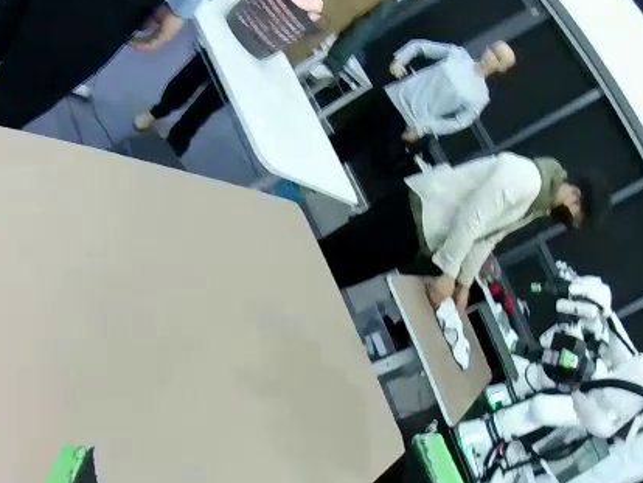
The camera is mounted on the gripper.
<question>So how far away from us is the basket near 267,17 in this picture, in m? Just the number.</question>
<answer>1.620</answer>
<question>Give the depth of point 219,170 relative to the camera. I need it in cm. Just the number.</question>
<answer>280.4</answer>
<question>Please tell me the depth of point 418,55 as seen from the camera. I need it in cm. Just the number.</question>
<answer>341.1</answer>
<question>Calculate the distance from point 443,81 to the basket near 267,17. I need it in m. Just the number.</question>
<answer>1.723</answer>
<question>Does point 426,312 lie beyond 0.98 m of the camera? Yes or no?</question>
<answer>Yes</answer>
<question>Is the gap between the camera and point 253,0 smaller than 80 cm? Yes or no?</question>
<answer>No</answer>
